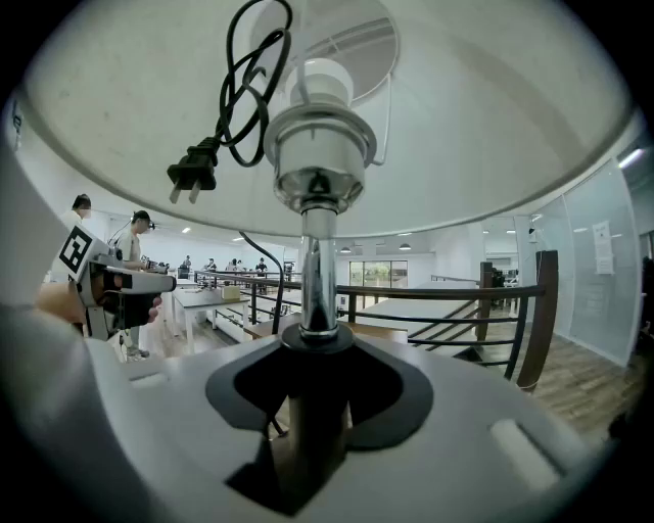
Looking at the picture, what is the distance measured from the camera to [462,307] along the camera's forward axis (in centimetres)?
193.0

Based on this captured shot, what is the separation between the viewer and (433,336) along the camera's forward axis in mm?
2089
